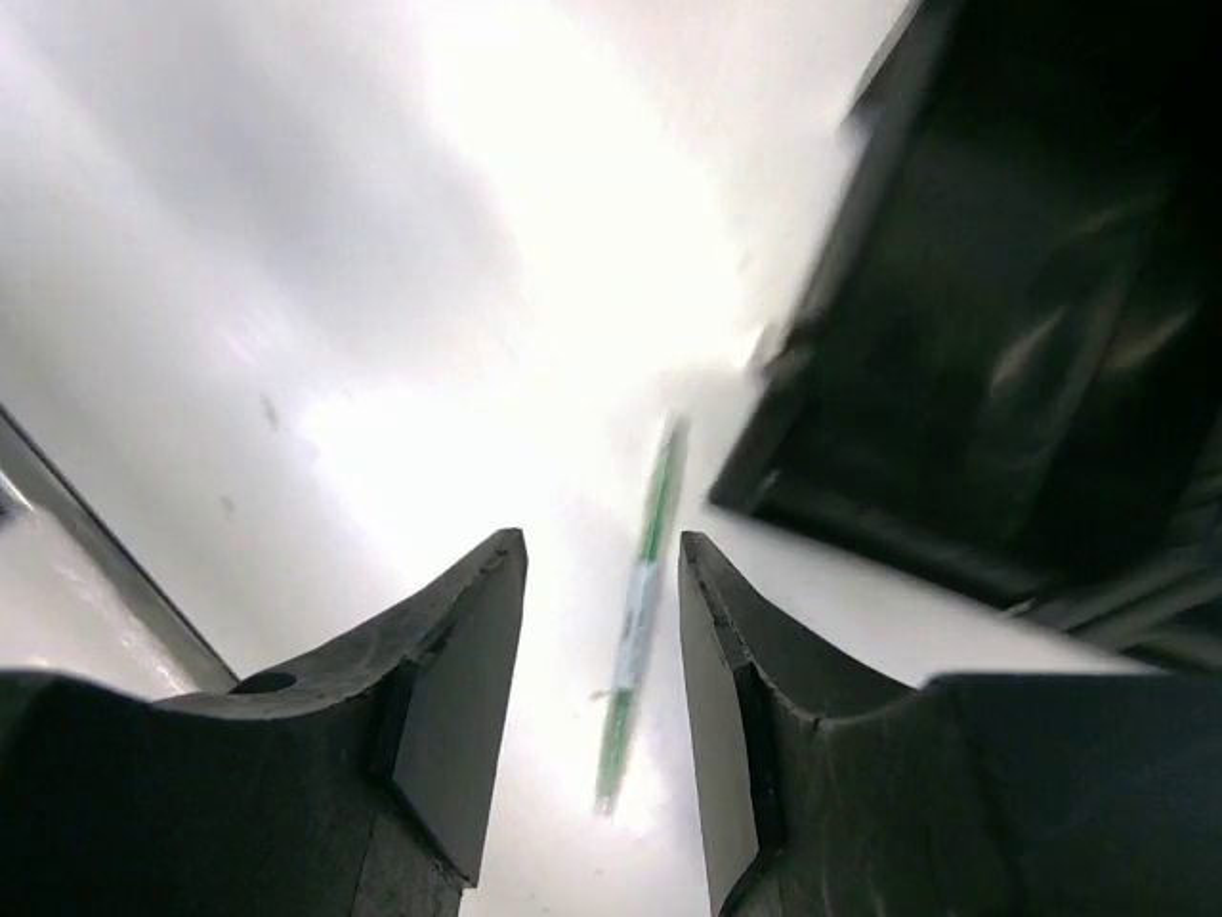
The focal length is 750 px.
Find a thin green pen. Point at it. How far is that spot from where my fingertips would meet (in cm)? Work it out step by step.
Where the fingertips would meet: at (598, 549), depth ≈ 14.9 cm
Thin green pen: at (669, 467), depth ≈ 26.8 cm
Ahead = object depth − fingertip depth = 26.8 − 14.9 = 11.9 cm
Right of the fingertips ≈ 2.0 cm
Down from the fingertips ≈ -1.4 cm
Straight-line distance = √(ahead² + right² + down²) = √(11.9² + 2.0² + (-1.4)²) = 12.1 cm
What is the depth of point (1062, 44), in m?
0.227
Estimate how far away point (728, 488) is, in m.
0.229
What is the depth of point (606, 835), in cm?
28.5
